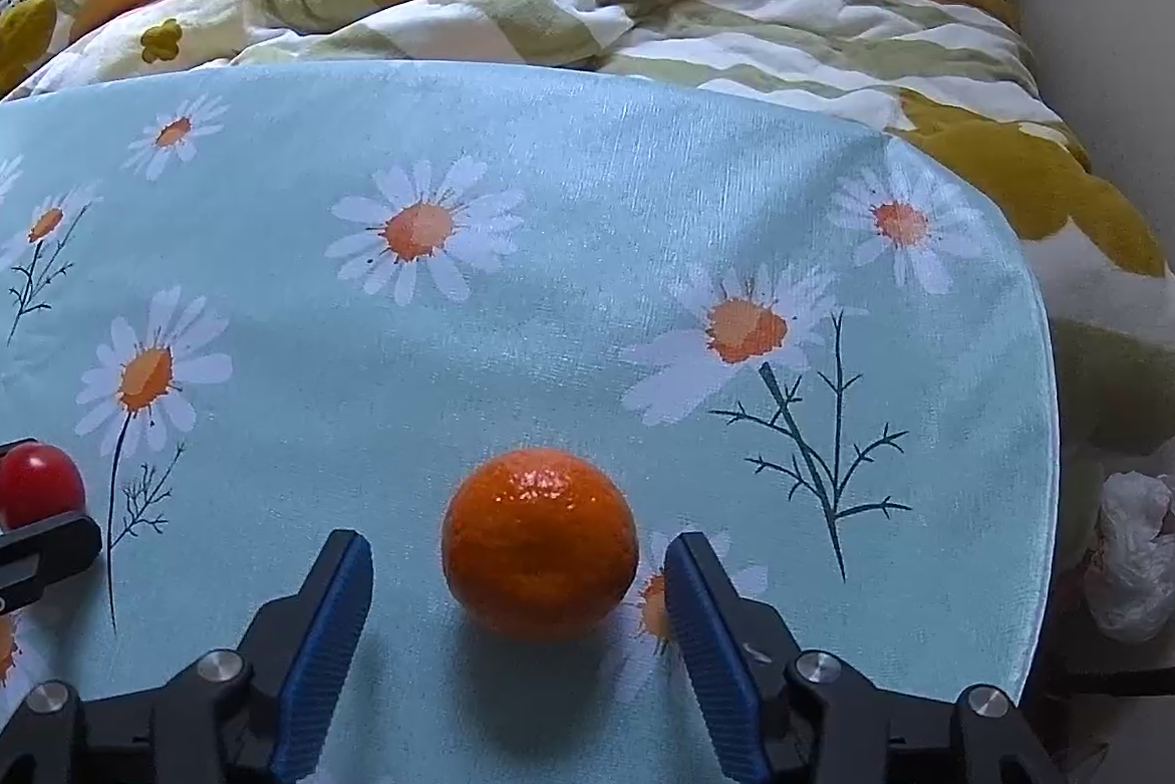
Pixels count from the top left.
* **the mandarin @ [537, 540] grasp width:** 3.6 centimeters
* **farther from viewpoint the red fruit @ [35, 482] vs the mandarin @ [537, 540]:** The red fruit
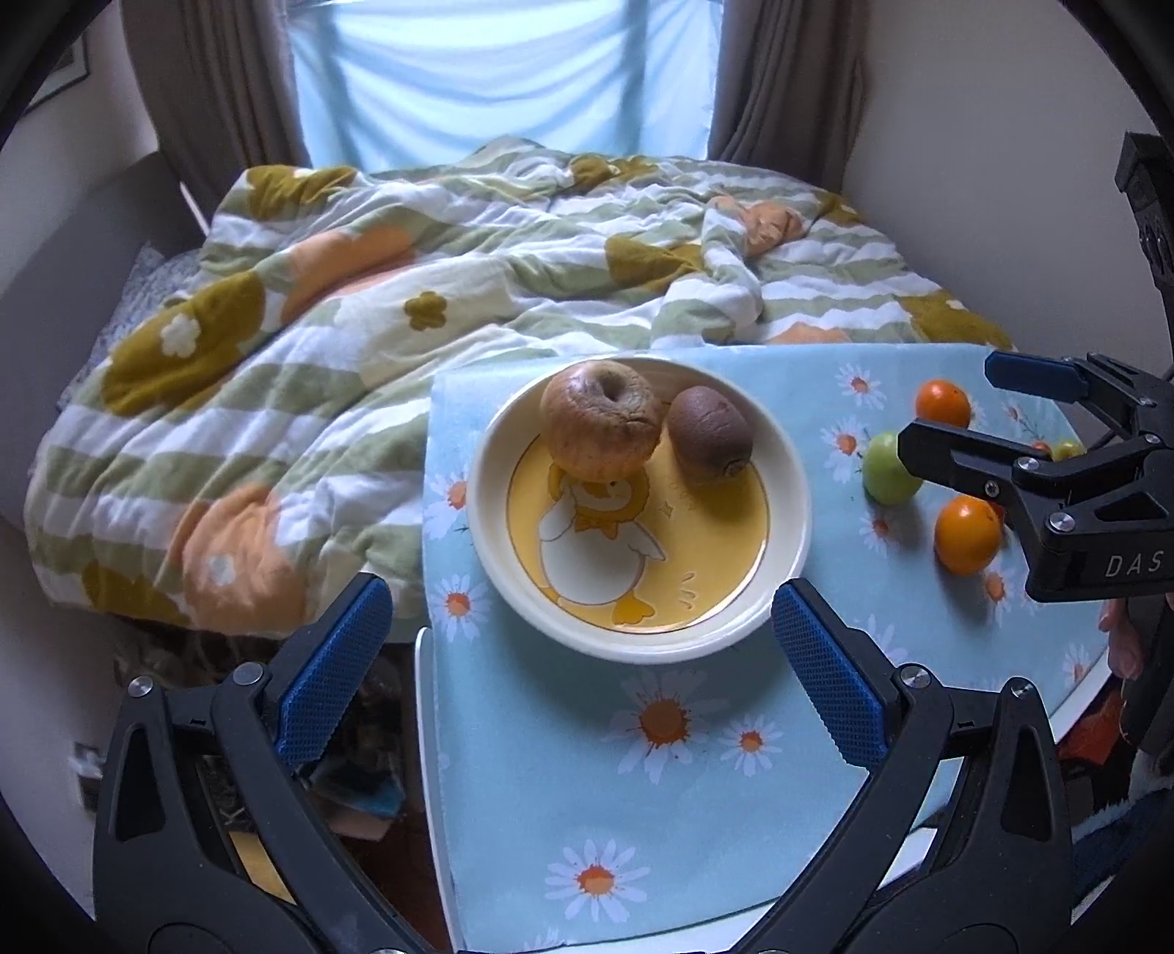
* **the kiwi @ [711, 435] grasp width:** 4.8 centimeters
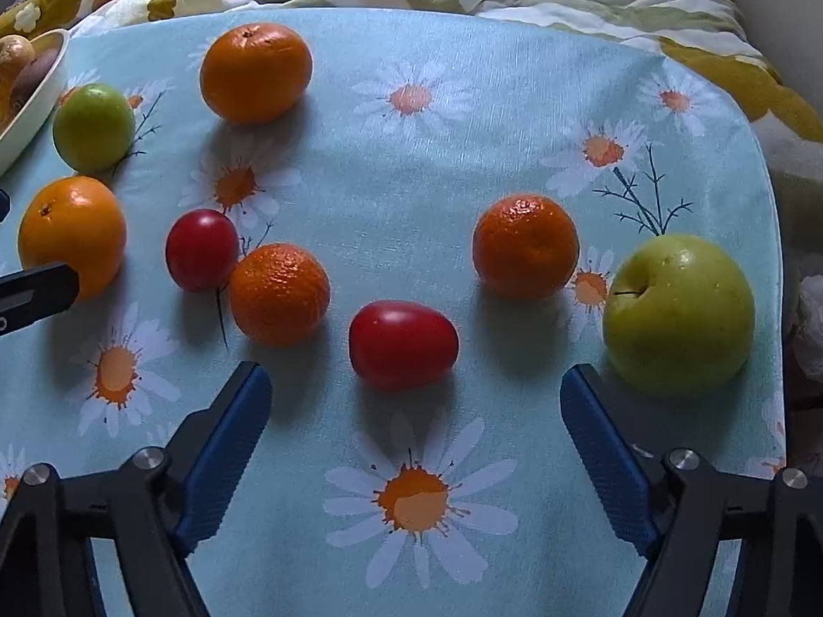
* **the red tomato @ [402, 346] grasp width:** 3.5 centimeters
